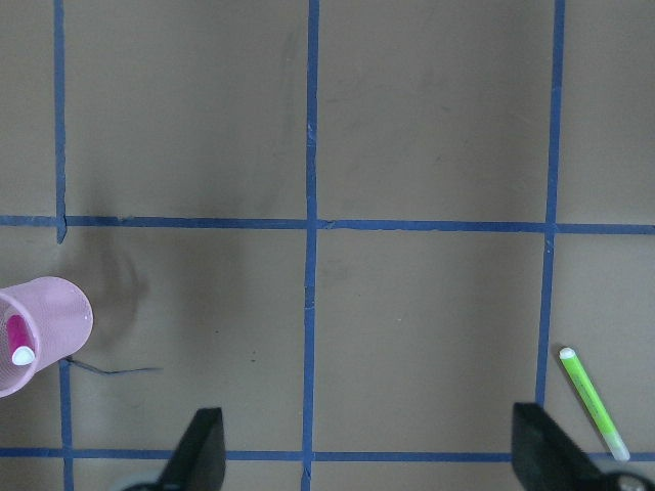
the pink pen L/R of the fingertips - left
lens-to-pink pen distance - 364 mm
